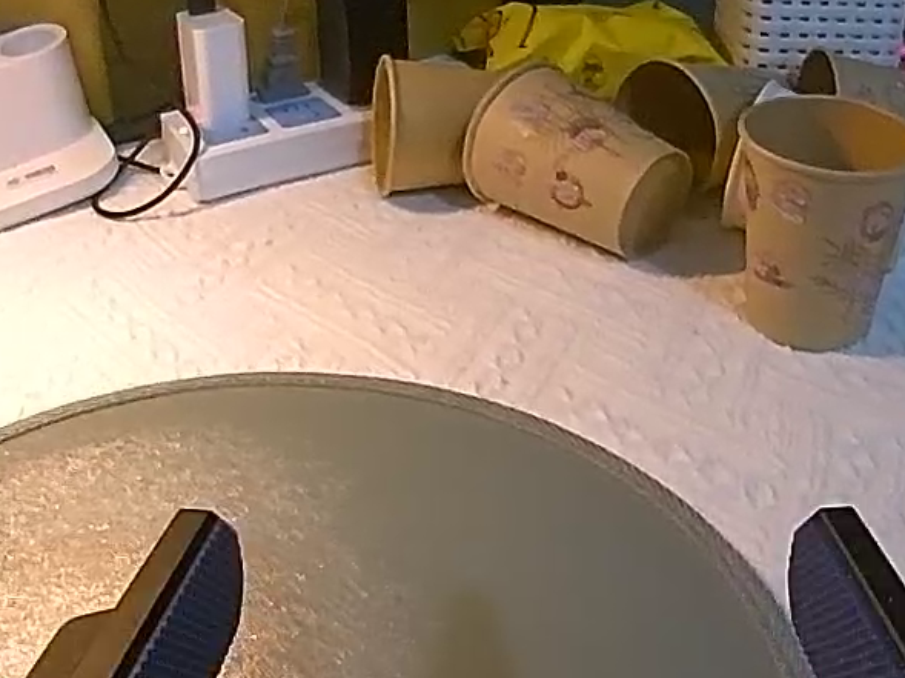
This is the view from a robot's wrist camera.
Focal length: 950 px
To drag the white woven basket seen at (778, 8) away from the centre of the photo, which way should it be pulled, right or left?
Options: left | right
right
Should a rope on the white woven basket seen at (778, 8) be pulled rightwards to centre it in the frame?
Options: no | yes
no
